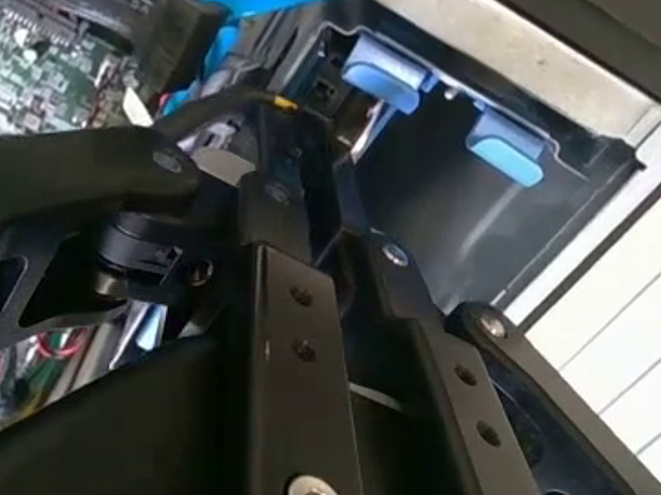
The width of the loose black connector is 0.011 meters.
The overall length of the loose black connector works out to 0.017 meters.
